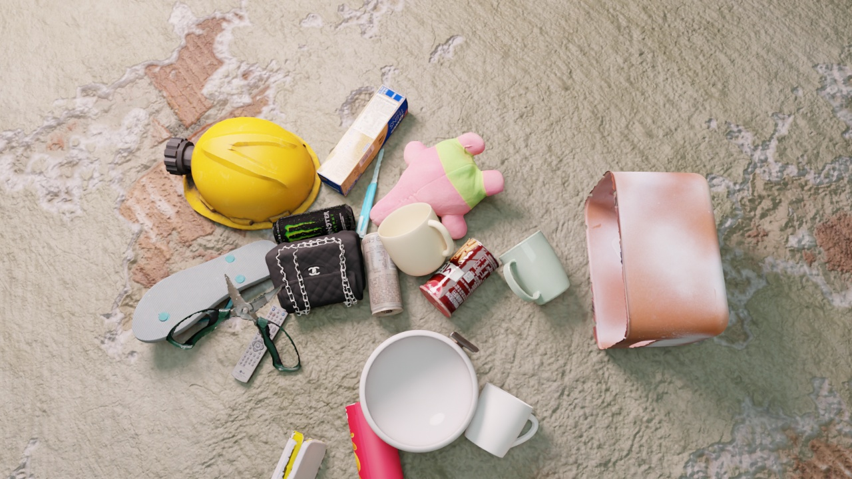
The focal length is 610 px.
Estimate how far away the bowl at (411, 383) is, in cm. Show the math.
Endpoints: (418, 329), (418, 452)
Physical size ≈ 18.7 cm
Size in pixels = 452 - 329 = 123 px
Distance = focal length * physical size / size in pixels = 610 * 18.7 / 123 = 92.7 cm
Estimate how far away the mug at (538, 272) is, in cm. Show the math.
Endpoints: (516, 244), (551, 300)
Physical size ≈ 10.7 cm
Size in pixels = sqrt((551 - 516)^2 + (300 - 244)^2) = 66 px
Distance = focal length * physical size / size in pixels = 610 * 10.7 / 66 = 98.9 cm
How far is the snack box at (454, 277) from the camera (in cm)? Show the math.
Endpoints: (432, 304), (487, 249)
Physical size ≈ 12.9 cm
Size in pixels = sqrt((487 - 432)^2 + (304 - 249)^2) = 78 px
Distance = focal length * physical size / size in pixels = 610 * 12.9 / 78 = 100.9 cm
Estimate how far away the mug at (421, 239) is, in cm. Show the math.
Endpoints: (396, 209), (437, 269)
Physical size ≈ 11.9 cm
Size in pixels = sqrt((437 - 396)^2 + (269 - 209)^2) = 73 px
Distance = focal length * physical size / size in pixels = 610 * 11.9 / 73 = 99.4 cm
